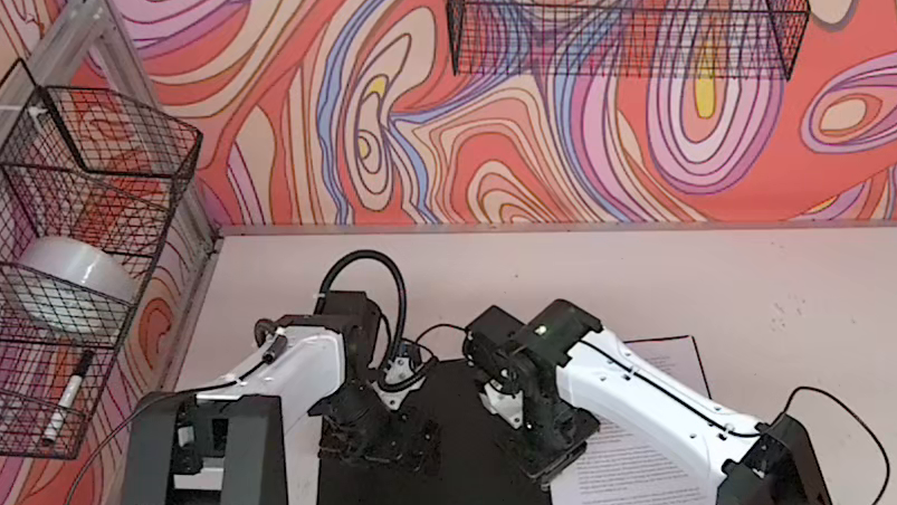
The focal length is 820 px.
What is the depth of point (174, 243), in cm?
120.3
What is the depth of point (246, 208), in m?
1.25
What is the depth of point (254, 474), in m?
0.52
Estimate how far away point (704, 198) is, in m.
1.24
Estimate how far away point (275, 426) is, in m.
0.55
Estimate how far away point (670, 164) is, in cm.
120.6
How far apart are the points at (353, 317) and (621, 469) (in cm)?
38.3
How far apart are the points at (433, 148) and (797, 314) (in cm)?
56.5
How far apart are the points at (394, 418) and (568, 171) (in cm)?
49.6
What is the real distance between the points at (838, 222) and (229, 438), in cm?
101.6
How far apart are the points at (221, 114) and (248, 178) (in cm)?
11.3
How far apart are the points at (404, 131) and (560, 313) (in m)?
0.52
